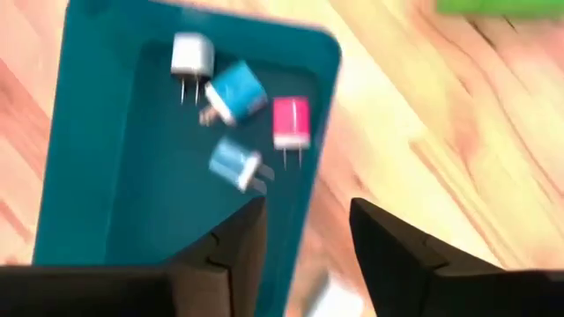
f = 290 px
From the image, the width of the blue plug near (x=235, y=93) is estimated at 3.7 cm.
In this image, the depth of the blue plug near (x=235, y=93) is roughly 21.7 cm.
